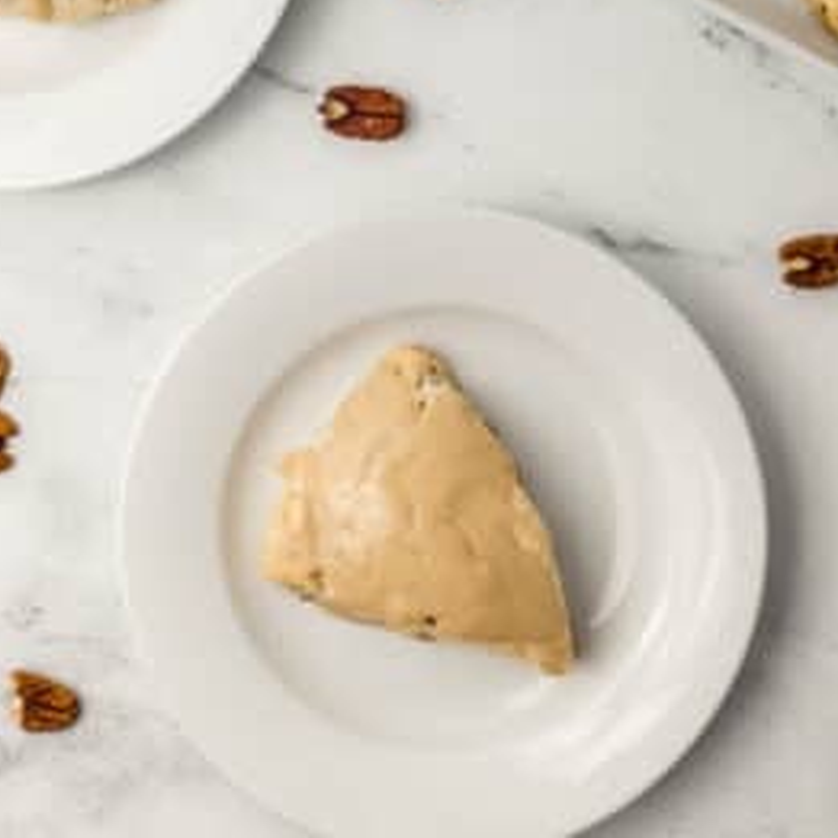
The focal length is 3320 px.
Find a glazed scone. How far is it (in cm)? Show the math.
Pixel: (419, 521)
Edge pixels: (329, 431), (566, 669)
Span in pixels = √((566 - 329)² + (669 - 431)²) = 336 px
Real span ≈ 10.4 cm
Depth = focal length × real span / span in pixels = 3320 × 10.4 / 336 = 102.8 cm
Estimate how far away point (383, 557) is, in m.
1.020
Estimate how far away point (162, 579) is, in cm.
103.9
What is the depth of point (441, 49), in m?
1.051
